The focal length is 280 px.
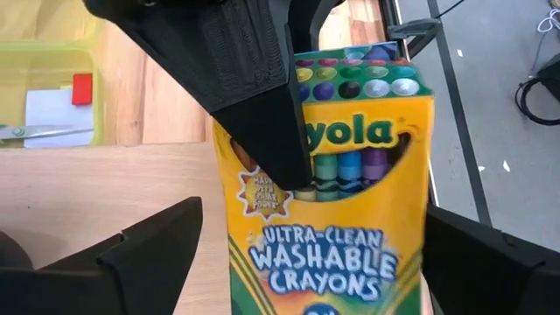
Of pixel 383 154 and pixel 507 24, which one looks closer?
pixel 383 154

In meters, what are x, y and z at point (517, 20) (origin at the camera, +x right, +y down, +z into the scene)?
(1.700, -0.988, 1.986)

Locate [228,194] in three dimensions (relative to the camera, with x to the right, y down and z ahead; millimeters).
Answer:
(-16, 11, 94)

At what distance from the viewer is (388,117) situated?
8.0cm

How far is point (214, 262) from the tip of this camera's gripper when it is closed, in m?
0.134

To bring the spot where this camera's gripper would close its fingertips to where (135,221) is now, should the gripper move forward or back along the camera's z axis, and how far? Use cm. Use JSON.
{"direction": "forward", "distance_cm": 9.9}

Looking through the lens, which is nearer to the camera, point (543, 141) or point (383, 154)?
point (383, 154)

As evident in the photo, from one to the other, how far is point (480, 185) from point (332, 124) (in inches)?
71.50

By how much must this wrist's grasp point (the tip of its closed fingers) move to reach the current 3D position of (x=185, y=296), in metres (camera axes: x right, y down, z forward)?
(-0.077, 0.080, 0.096)

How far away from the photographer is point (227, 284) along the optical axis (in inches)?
8.41

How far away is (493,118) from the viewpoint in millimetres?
1678

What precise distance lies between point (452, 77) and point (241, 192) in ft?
6.562

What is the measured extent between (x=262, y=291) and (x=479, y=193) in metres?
1.792

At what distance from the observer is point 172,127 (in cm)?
37.8

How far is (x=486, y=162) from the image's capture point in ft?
5.180

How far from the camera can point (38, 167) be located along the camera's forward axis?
0.201 m

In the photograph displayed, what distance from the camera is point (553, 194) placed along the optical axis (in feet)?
5.318

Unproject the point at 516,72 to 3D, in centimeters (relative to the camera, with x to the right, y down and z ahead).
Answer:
(156.7, -57.7, 183.4)

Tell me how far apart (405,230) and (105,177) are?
0.208 meters

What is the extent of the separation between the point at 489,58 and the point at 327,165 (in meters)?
2.298

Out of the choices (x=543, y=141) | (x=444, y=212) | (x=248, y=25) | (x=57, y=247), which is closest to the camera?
(x=248, y=25)

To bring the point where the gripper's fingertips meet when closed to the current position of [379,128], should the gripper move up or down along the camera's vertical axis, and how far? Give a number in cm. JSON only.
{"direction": "up", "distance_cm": 2.8}

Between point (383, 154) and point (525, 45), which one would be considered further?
point (525, 45)

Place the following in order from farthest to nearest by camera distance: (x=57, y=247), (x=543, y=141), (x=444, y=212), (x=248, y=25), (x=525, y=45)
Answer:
(x=525, y=45), (x=543, y=141), (x=57, y=247), (x=444, y=212), (x=248, y=25)

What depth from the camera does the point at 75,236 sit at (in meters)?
0.196

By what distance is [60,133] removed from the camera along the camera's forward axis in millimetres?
340
